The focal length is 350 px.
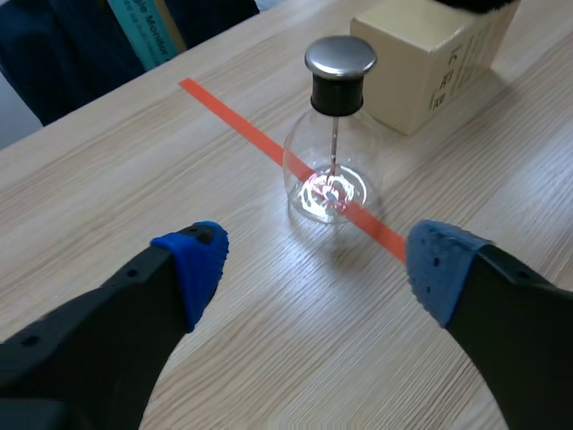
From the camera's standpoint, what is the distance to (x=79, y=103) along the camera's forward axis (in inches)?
20.98

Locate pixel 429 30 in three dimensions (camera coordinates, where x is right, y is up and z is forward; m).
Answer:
(0.131, 0.180, 0.328)

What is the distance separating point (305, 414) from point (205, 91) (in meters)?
0.41

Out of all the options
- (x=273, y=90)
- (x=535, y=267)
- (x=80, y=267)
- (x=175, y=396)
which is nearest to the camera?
(x=175, y=396)

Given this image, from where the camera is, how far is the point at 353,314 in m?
0.29

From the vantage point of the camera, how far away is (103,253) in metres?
0.35

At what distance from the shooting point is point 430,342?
275 mm

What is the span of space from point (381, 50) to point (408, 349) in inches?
11.15

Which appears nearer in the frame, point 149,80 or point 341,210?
point 341,210

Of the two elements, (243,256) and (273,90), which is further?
(273,90)

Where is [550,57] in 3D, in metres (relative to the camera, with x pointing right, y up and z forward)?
(0.336, 0.213, 0.449)

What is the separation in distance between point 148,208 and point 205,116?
149 millimetres

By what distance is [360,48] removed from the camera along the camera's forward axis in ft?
0.78

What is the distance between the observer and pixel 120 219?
0.37 metres

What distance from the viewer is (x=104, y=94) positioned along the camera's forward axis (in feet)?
1.74

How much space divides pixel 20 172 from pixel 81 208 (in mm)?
120

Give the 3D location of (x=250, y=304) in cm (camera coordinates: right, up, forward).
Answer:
(-3.4, -7.1, 30.7)

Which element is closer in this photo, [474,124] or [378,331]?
[378,331]

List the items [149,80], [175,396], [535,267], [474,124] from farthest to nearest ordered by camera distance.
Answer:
[149,80]
[474,124]
[535,267]
[175,396]

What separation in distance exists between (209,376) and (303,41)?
18.50 inches

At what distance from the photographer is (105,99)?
1.620ft

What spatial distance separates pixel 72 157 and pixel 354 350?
1.323 ft

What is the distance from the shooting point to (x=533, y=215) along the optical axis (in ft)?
1.07
